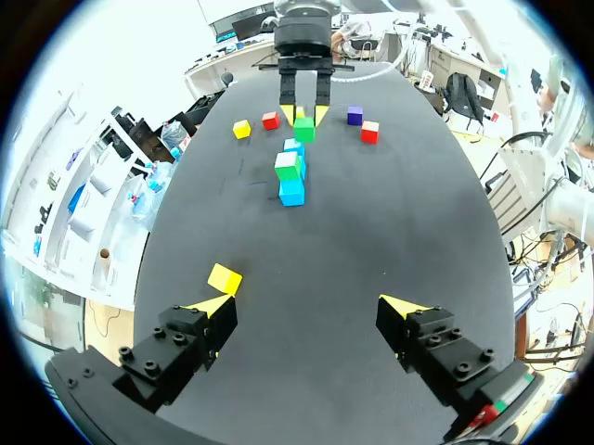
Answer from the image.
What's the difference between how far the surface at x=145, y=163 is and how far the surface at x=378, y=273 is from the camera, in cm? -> 90.1 centimetres.
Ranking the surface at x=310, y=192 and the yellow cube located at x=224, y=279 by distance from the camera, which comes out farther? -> The surface at x=310, y=192.
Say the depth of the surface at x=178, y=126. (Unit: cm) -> 152.4 centimetres.
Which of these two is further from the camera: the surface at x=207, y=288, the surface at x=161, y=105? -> The surface at x=161, y=105.
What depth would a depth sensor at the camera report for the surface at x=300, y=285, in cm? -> 23.8 centimetres.
